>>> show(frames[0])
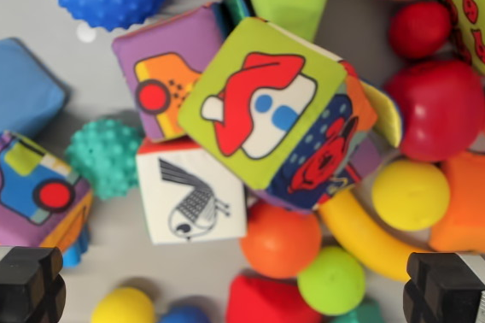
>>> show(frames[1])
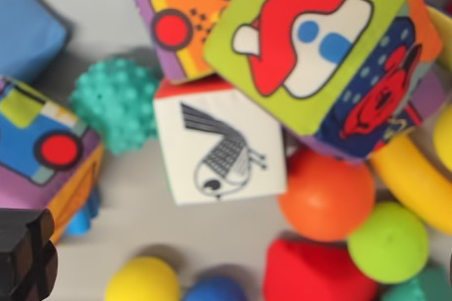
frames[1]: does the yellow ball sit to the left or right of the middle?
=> Left.
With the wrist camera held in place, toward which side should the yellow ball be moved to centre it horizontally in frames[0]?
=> Left.
